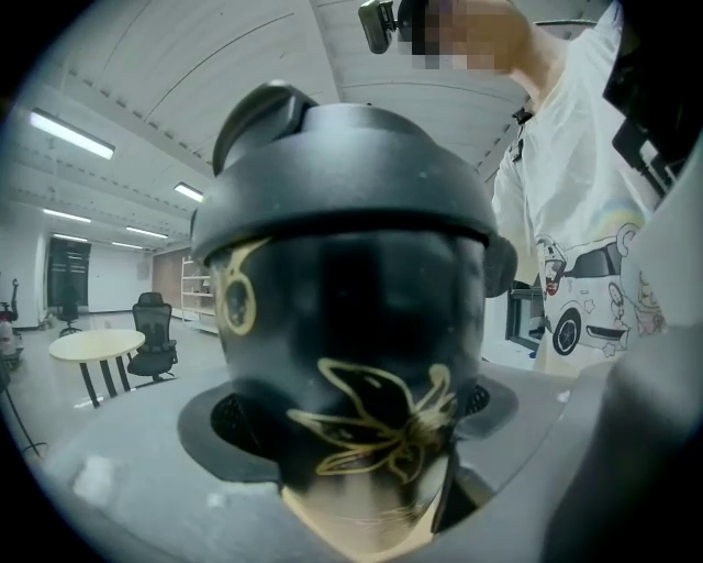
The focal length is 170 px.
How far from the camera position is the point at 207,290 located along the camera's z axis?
3169 mm

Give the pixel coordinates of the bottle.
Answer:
(352,330)
